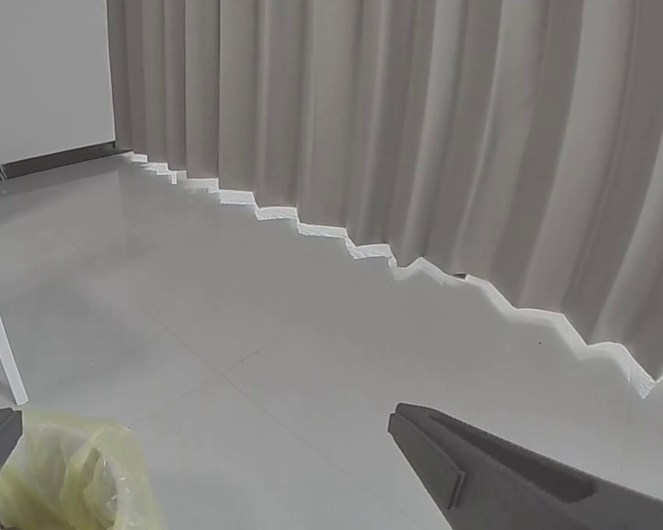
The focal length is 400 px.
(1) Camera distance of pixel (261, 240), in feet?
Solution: 4.6
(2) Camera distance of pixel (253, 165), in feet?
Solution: 5.3
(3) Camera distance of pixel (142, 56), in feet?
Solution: 5.7
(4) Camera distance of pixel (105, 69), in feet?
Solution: 6.0
